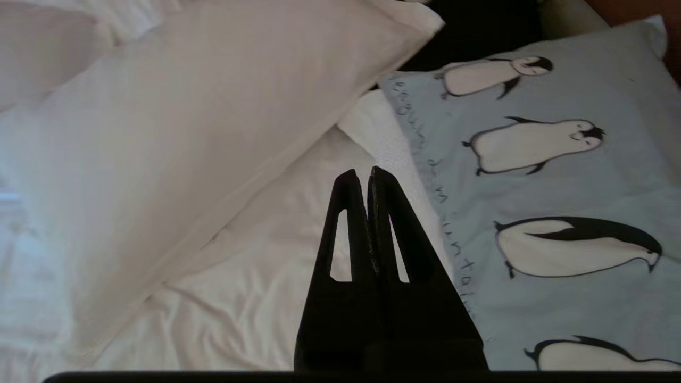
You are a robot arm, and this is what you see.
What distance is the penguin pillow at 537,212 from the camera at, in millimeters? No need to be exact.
Depth: 336 mm.
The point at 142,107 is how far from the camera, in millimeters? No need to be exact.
Maybe 514 mm.
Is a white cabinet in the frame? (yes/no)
no
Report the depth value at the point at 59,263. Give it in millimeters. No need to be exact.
Its depth is about 490 mm.
